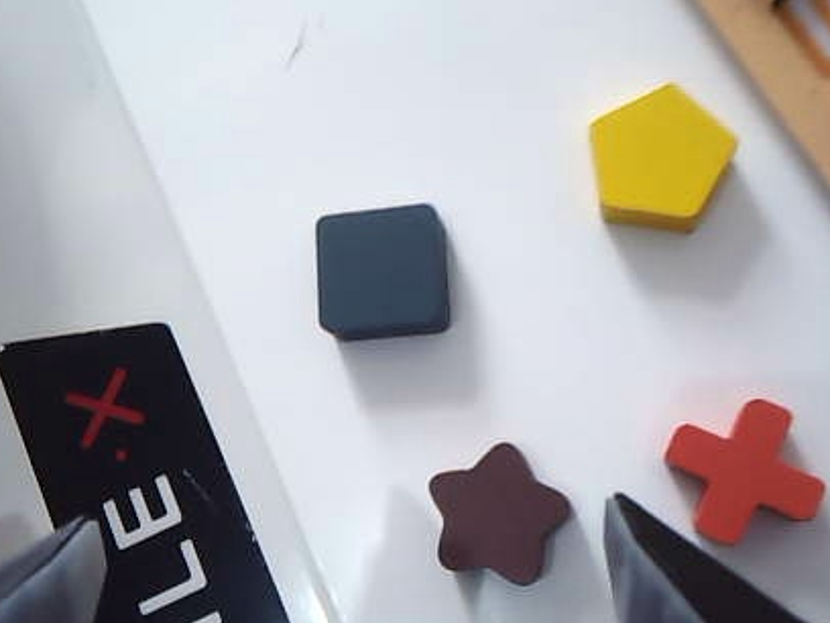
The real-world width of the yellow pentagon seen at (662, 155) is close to 3 centimetres.
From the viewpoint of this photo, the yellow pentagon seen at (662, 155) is 23 centimetres away.
